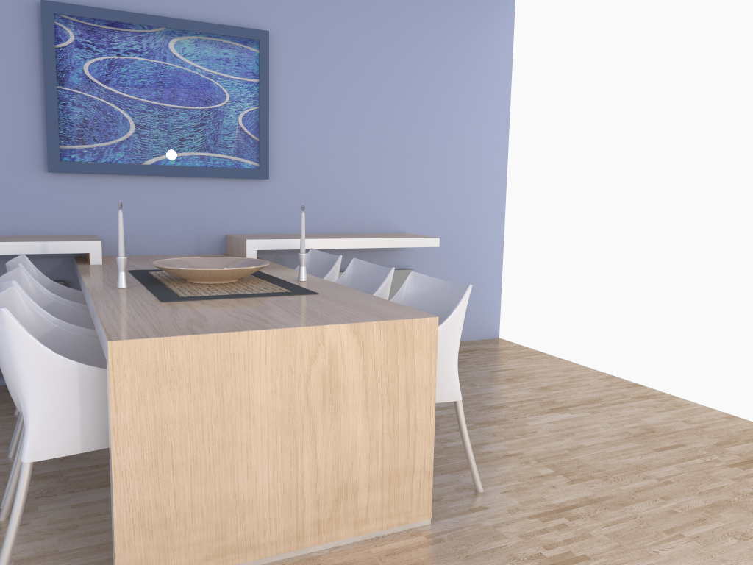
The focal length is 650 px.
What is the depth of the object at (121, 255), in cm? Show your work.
Edges: (120, 201), (122, 288)
Real size: about 34.5 cm
Apparent size = sqrt((122 - 120)^2 + (288 - 201)^2) = 87 px
Distance from the camera = focal length * real size / apparent size = 650 * 34.5 / 87 = 257.8 cm
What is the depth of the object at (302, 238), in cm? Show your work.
Edges: (301, 206), (303, 281)
Real size: about 33.7 cm
Apparent size = sqrt((303 - 301)^2 + (281 - 206)^2) = 75 px
Distance from the camera = focal length * real size / apparent size = 650 * 33.7 / 75 = 292.1 cm
